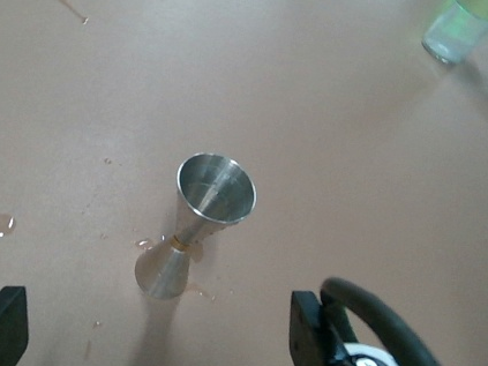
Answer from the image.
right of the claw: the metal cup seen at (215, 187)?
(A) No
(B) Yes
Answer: B
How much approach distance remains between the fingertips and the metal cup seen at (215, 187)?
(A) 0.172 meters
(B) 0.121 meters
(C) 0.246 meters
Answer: B
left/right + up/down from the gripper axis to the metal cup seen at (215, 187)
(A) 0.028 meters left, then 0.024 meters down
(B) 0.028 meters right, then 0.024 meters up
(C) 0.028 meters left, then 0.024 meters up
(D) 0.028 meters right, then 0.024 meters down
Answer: B
